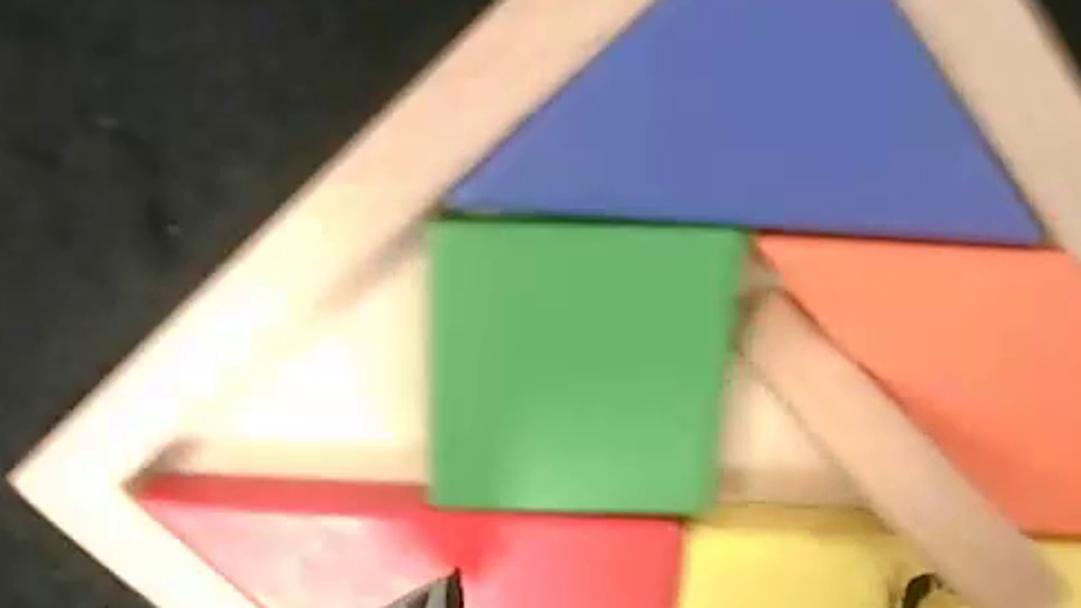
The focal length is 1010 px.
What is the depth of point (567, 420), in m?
0.116
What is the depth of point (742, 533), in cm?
12.4
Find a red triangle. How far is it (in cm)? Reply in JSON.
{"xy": [571, 595], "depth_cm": 12.7}
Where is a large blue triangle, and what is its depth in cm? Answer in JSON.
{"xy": [773, 96], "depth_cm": 10.2}
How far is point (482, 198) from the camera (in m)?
0.107
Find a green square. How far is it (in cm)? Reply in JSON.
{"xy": [582, 336], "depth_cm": 11.2}
